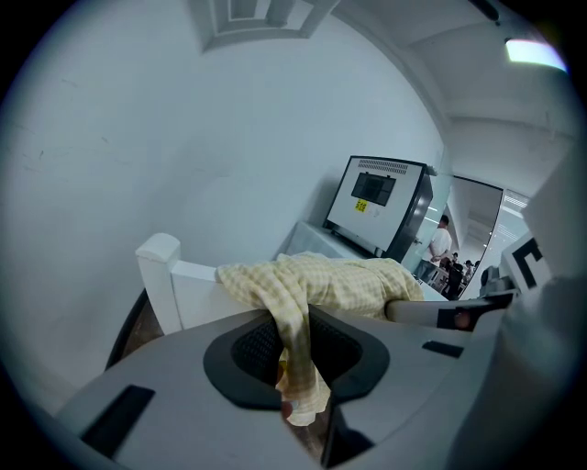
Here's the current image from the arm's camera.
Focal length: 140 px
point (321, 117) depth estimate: 0.694 m
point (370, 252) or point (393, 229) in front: point (393, 229)
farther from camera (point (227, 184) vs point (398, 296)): point (227, 184)
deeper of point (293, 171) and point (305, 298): point (293, 171)
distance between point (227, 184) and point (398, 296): 0.830 m
